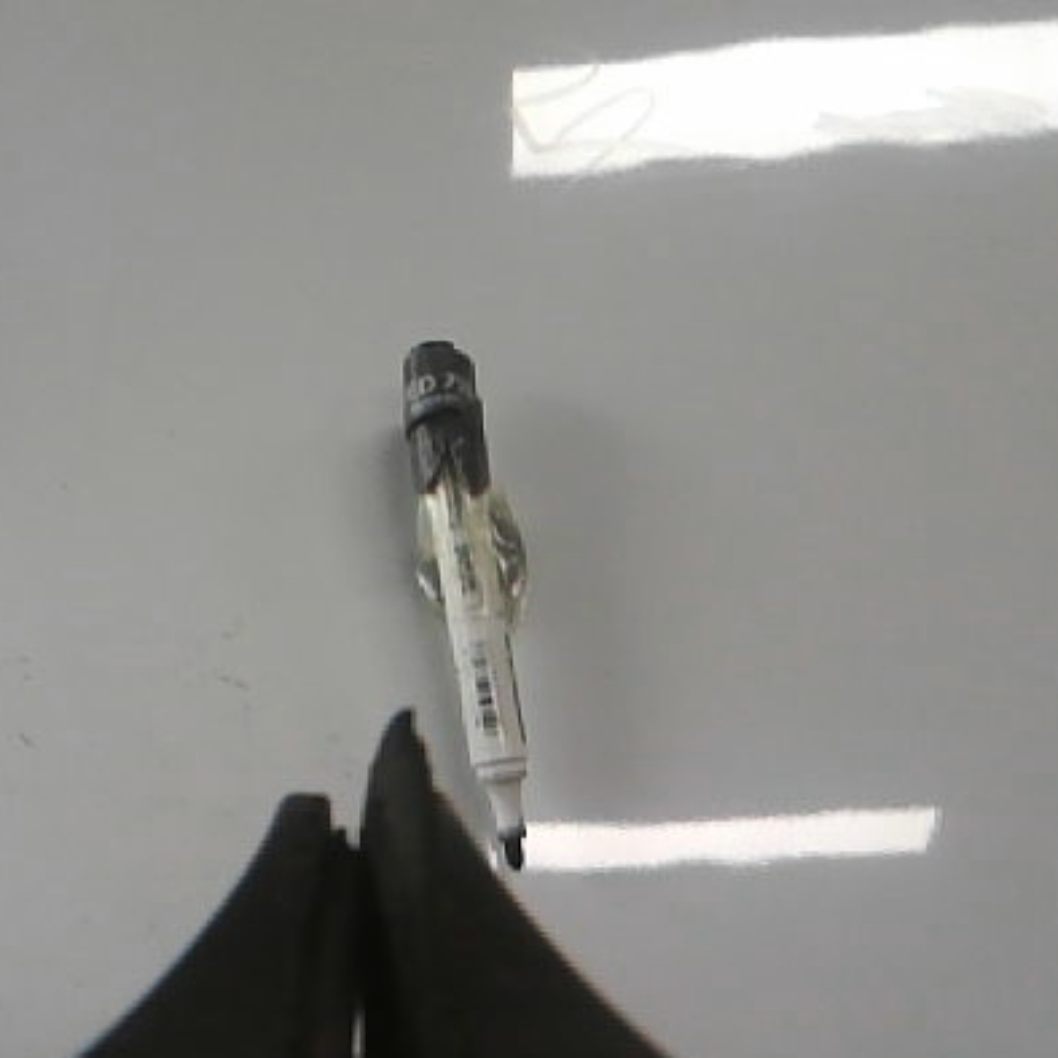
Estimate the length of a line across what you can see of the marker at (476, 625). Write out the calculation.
Real size ≈ 12.8 cm
Opposite edges: (451, 345), (495, 832)
Size in pixels = √((495 − 451)² + (832 − 345)²) = 489 px
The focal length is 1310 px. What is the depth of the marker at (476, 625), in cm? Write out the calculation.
Depth = focal length × real size ÷ size in pixels = 1310 × 12.8 ÷ 489 = 34.3 cm
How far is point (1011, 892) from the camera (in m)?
0.333
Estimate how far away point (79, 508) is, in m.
0.369
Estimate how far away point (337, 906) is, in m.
0.107
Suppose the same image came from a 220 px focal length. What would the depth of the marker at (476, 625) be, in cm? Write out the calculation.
Depth = focal length × real size ÷ size in pixels = 220 × 12.8 ÷ 489 = 5.8 cm
